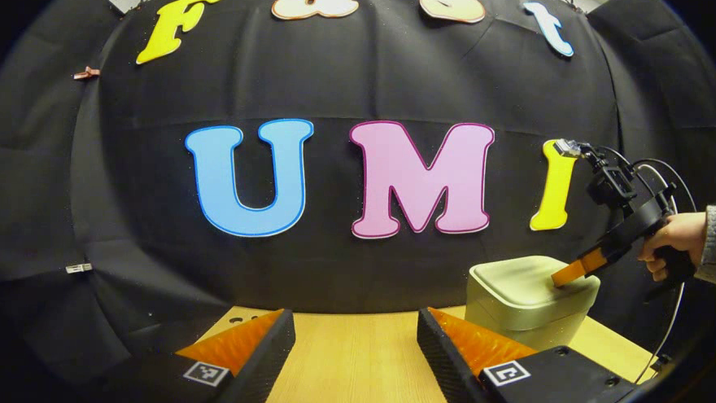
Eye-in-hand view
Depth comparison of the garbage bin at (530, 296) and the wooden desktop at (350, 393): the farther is the wooden desktop.
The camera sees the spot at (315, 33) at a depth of 20 in.
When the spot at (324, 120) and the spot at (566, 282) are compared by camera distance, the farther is the spot at (324, 120).
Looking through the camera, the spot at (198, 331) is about 24 in away.
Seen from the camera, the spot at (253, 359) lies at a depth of 3 in.
